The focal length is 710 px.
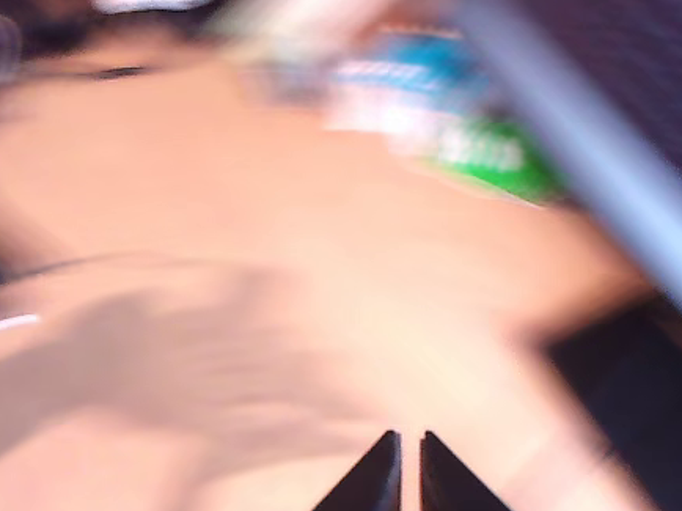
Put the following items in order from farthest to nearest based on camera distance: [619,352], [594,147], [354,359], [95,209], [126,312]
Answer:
[95,209], [126,312], [354,359], [619,352], [594,147]

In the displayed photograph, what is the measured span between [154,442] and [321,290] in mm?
145

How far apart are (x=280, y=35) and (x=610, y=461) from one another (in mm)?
394

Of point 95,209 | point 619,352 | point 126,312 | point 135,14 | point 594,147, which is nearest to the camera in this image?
point 594,147

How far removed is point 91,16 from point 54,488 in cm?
42.6

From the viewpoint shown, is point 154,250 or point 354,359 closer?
point 354,359

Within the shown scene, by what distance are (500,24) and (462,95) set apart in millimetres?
126

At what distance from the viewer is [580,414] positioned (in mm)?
414

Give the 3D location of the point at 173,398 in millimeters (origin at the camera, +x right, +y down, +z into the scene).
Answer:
(-108, 93, 471)

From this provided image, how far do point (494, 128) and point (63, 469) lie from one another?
0.370 m

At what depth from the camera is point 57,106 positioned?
64.6 cm

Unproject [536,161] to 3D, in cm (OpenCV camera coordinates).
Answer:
(14.0, -6.8, 50.7)

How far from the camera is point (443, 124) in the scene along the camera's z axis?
52.1cm

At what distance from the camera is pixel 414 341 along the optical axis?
0.461 metres

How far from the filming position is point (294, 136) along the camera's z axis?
1.905ft

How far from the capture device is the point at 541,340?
0.445 meters

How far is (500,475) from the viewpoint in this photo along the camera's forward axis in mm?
403

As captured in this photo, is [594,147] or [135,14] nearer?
[594,147]

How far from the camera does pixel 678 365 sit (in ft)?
1.353

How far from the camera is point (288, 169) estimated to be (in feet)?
1.846

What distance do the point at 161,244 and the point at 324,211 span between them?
0.123m

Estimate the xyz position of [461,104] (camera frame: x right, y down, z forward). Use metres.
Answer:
(0.086, -0.107, 0.511)
